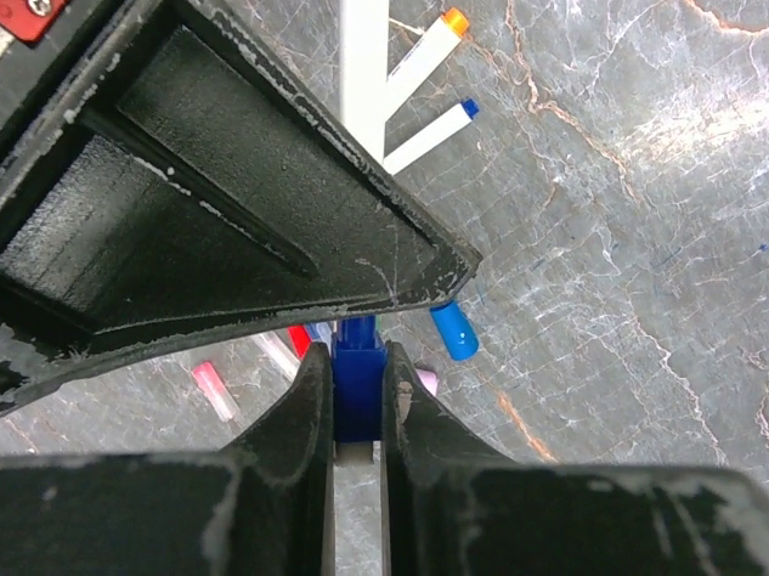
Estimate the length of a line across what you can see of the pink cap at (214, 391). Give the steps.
Real span ~ 4.1 cm
Endpoints: (199, 366), (231, 419)
Span in pixels = sqrt((231 - 199)**2 + (419 - 366)**2) = 62 px
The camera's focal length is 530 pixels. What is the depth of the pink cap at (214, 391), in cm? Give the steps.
Distance = focal length * real span / span in pixels = 530 * 4.1 / 62 = 35.0 cm
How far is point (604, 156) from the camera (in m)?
0.230
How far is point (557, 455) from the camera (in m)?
0.299
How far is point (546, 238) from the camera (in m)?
0.251
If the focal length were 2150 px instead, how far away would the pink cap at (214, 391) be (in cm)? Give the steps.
Distance = focal length * real span / span in pixels = 2150 * 4.1 / 62 = 142.2 cm
